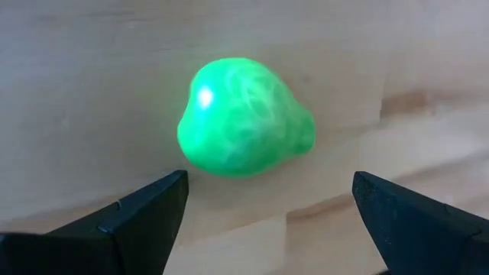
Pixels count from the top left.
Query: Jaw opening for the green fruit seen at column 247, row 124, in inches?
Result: 1.8 in
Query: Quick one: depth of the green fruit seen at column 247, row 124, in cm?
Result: 8.5 cm
